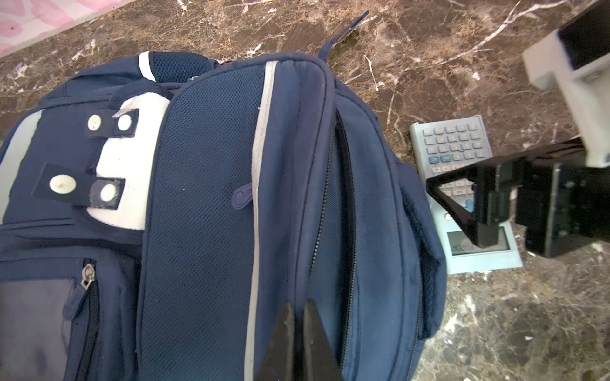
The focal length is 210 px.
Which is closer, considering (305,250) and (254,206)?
(305,250)

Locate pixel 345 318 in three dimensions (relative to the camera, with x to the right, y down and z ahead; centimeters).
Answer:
(2.9, 7.2, 12.9)

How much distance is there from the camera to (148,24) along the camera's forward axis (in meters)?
0.335

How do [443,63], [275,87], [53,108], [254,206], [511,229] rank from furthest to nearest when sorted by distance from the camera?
1. [443,63]
2. [511,229]
3. [53,108]
4. [275,87]
5. [254,206]

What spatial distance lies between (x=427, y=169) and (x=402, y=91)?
0.355 ft

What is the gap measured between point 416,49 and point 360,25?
0.277 ft

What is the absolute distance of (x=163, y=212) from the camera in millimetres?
159

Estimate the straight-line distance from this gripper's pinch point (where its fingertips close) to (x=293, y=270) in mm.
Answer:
17

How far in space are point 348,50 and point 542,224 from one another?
276mm

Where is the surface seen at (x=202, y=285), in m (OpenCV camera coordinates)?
(-0.066, 0.062, 0.149)

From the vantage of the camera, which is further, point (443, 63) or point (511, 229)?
point (443, 63)

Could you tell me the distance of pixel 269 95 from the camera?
16.3cm

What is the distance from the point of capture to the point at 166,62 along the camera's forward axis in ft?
0.794

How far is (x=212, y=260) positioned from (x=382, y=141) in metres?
0.147

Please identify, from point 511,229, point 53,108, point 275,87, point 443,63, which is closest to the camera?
point 275,87

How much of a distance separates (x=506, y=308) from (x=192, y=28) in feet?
1.733

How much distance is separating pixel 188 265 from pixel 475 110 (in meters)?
0.359

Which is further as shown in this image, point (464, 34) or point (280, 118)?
point (464, 34)

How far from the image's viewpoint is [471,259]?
0.224 metres

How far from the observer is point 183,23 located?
1.084 ft

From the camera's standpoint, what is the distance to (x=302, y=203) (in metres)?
0.106

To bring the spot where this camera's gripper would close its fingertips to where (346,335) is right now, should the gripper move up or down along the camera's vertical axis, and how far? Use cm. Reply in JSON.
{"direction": "down", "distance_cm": 2.9}

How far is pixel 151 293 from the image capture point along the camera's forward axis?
0.150m

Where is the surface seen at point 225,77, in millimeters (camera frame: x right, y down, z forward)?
(-59, -87, 176)

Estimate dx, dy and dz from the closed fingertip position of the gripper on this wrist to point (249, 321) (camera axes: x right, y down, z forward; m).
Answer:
(-0.029, 0.026, 0.039)

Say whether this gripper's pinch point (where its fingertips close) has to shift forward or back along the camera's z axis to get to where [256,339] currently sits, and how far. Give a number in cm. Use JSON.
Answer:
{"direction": "forward", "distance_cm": 3.0}

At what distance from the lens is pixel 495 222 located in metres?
0.163
